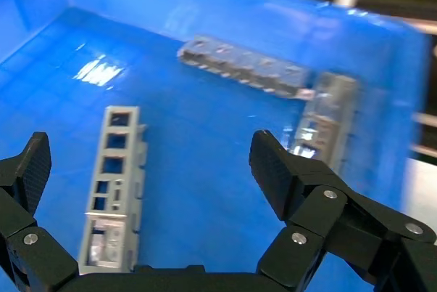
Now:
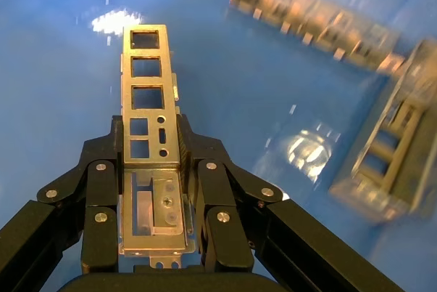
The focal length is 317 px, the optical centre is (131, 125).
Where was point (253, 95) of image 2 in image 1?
[206, 133]
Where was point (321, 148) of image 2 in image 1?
hidden
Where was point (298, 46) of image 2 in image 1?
[237, 86]
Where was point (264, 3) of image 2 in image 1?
[207, 59]
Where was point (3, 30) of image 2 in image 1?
[5, 111]
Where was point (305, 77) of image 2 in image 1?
[245, 112]
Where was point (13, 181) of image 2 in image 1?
hidden
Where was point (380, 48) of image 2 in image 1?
[295, 82]
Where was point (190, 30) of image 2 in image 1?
[152, 88]
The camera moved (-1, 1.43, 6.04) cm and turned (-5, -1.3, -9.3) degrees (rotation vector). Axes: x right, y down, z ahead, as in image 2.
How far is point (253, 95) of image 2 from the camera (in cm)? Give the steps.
Same point in image 1: (206, 133)
Lens distortion: small
Without the rotation = (206, 133) rotated by (5, 1.3, 9.3) degrees = (214, 118)
Shift in x = 214 − 253 = -39 px
Pixels from centre = 214 − 131 = 83 px
Depth = (focal length × move right − pixels from centre × move ahead) ÷ shift = (317 × (-1) − 83 × 6.04) ÷ (-39) = (-317 − 501.32) ÷ (-39) = -818.32 ÷ (-39) = 21.0 cm
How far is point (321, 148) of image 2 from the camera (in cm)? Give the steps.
Same point in image 1: hidden, so can't triangulate
Estimated depth ≈ 18.9 cm
